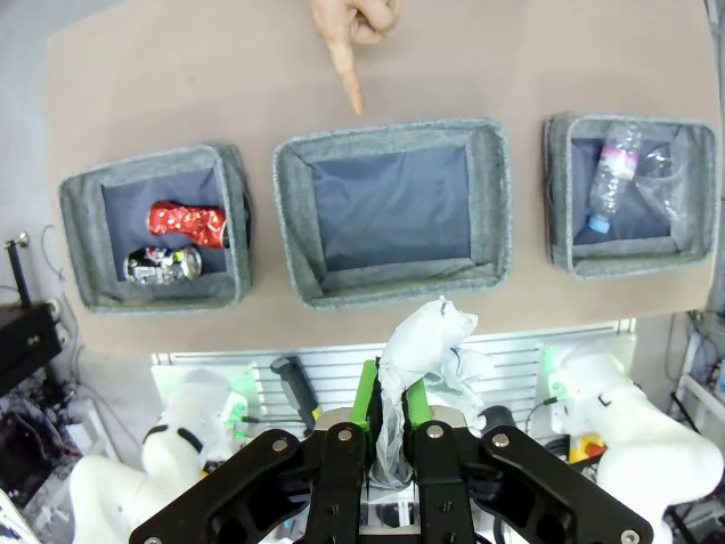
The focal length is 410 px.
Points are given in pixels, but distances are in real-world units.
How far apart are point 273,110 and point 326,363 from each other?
1.609 ft

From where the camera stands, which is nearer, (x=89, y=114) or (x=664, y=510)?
(x=664, y=510)

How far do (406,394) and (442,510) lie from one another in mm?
48

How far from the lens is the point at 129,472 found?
0.514 m

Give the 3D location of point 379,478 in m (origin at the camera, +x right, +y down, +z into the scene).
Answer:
(0.005, 0.063, 0.115)

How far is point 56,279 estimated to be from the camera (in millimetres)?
1584

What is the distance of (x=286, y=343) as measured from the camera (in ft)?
2.093

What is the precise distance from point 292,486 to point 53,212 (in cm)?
73.5

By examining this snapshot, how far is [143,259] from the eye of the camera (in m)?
0.565

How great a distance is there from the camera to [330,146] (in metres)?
0.538

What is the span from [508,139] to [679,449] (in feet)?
1.720

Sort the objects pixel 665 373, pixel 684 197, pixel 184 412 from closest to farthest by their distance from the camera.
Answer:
1. pixel 684 197
2. pixel 184 412
3. pixel 665 373

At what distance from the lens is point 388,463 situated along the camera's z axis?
11.6cm

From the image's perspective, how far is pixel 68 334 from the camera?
166.2cm

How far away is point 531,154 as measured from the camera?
542mm

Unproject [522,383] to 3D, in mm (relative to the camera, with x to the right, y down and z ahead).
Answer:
(337, 234, 806)

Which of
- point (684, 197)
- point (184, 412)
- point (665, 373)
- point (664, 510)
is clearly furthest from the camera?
point (665, 373)

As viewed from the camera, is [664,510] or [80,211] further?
[80,211]

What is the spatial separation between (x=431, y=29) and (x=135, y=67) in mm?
447

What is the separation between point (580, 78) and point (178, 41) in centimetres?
59.7

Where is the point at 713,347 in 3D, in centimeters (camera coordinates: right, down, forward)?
(178.7, 37.6, 153.7)

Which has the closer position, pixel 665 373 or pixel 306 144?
pixel 306 144

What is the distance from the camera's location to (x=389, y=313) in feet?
2.025
